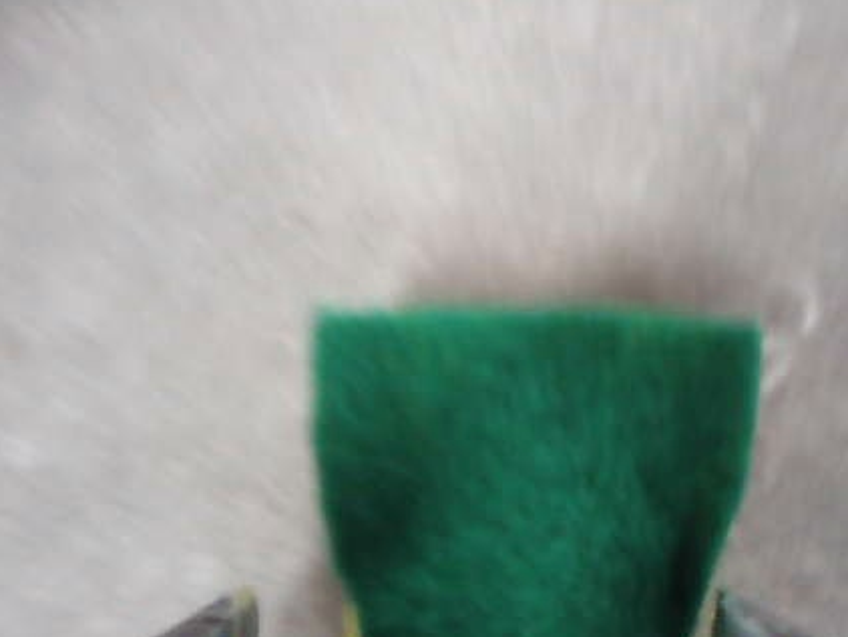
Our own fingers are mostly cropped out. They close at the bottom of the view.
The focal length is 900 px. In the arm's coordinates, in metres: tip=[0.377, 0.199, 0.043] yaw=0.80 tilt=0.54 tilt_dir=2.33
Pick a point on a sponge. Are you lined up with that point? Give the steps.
Sponge: pixel (535, 469)
Where the gripper would land: (484, 612)
Error right in the image: about 0.007 m
Error up in the image: about 0.022 m
Image right, in the arm's axes = (cos(yaw), sin(yaw)) = (cos(0.80), sin(0.80)) = (0.697, 0.717)
Image up, in the arm's axes = (-sin(yaw), cos(yaw)) = (-0.717, 0.697)
Move = error right * image right + error up * image up = 0.007 * (0.697, 0.717) + 0.022 * (-0.717, 0.697) = (-0.011, 0.020) m
New position = tip + move = (0.377, 0.199) + (-0.011, 0.020) = (0.366, 0.219) m
Length of the move = sqrt((-0.011)^2 + 0.020^2) = 0.023 m
Lined up (within 0.02 m)? 0.023 >= 0.02, so no
